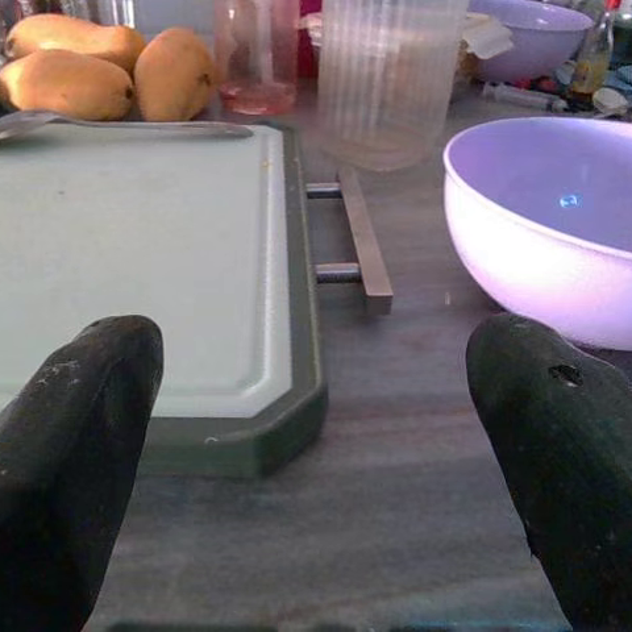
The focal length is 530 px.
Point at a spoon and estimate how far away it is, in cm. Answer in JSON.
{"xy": [16, 124], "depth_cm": 33.6}
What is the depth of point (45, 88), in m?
0.376
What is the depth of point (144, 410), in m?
0.091
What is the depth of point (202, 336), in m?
0.185
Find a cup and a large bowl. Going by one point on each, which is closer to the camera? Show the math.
Cup: at (387, 62), depth: about 32.0 cm
Large bowl: at (572, 213), depth: about 25.3 cm
Comparison: 25.3 < 32.0
Answer: large bowl
